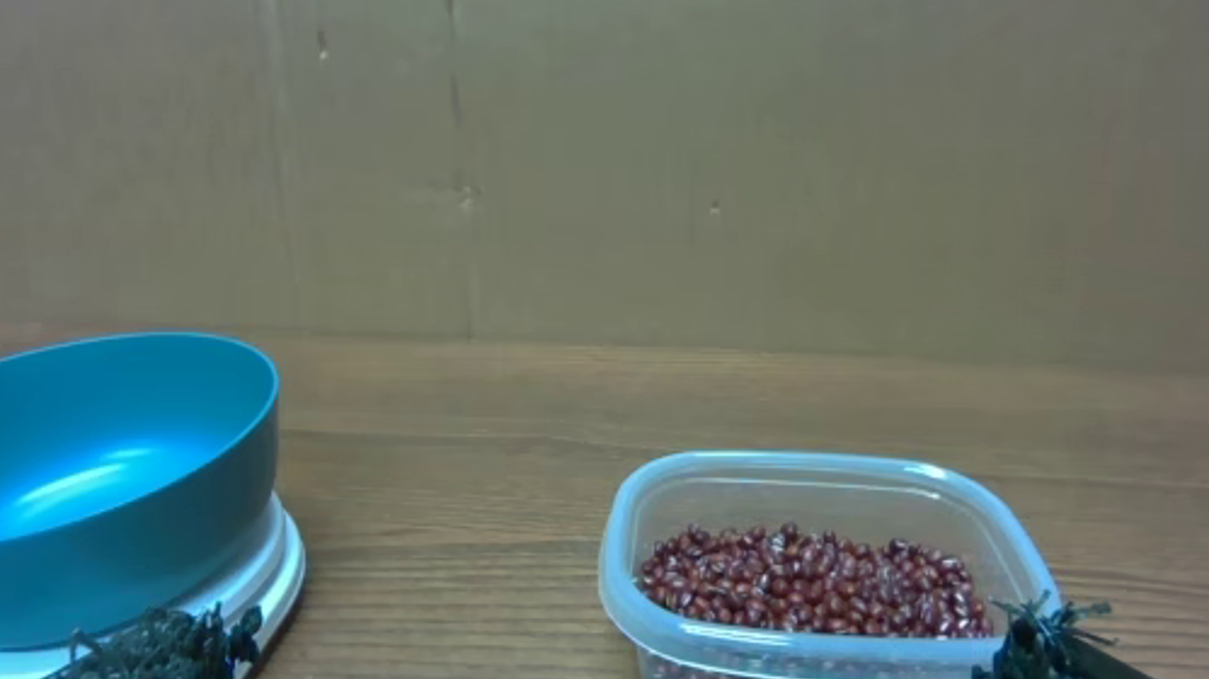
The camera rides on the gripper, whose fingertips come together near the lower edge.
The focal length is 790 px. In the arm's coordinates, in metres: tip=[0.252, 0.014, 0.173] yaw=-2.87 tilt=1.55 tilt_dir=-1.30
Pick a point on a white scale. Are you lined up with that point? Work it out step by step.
White scale: at (274, 590)
Where the gripper would land if it went straight down: below the image
Gap right in the image: about -0.150 m
Gap up in the image: about 0.193 m
Image right, in the arm's axes = (cos(yaw), sin(yaw)) = (cos(-2.87), sin(-2.87)) = (-0.963, -0.268)
Image up, in the arm's axes = (-sin(yaw), cos(yaw)) = (0.268, -0.963)
Move = gap right * image right + gap up * image up = -0.150 * (-0.963, -0.268) + 0.193 * (0.268, -0.963) = (0.196, -0.146) m
New position = tip + move = (0.252, 0.014) + (0.196, -0.146) = (0.448, -0.132) m
Distance to move = sqrt(0.196^2 + (-0.146)^2) = 0.244 m
Lined up (within 0.02 m)? 0.244 >= 0.02, so no
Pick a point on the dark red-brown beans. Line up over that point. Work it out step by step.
Dark red-brown beans: at (803, 578)
Where the gripper would land if it went straight down: below the image
Gap right in the image: about 0.074 m
Gap up in the image: about 0.177 m
Image right, in the arm's axes = (cos(yaw), sin(yaw)) = (cos(-2.87), sin(-2.87)) = (-0.963, -0.268)
Image up, in the arm's axes = (-sin(yaw), cos(yaw)) = (0.268, -0.963)
Move = gap right * image right + gap up * image up = 0.074 * (-0.963, -0.268) + 0.177 * (0.268, -0.963) = (-0.024, -0.190) m
New position = tip + move = (0.252, 0.014) + (-0.024, -0.190) = (0.228, -0.176) m
Distance to move = sqrt((-0.024)^2 + (-0.190)^2) = 0.192 m
Already lined up (within 0.02 m)? 0.192 >= 0.02, so no
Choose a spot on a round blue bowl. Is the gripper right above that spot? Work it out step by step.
Round blue bowl: at (66, 469)
Where the gripper would land if it went straight down: below the image
Gap right in the image: about -0.268 m
Gap up in the image: about 0.245 m
Image right, in the arm's axes = (cos(yaw), sin(yaw)) = (cos(-2.87), sin(-2.87)) = (-0.963, -0.268)
Image up, in the arm's axes = (-sin(yaw), cos(yaw)) = (0.268, -0.963)
Move = gap right * image right + gap up * image up = -0.268 * (-0.963, -0.268) + 0.245 * (0.268, -0.963) = (0.324, -0.164) m
New position = tip + move = (0.252, 0.014) + (0.324, -0.164) = (0.576, -0.150) m
Distance to move = sqrt(0.324^2 + (-0.164)^2) = 0.363 m
Lined up (within 0.02 m)? 0.363 >= 0.02, so no
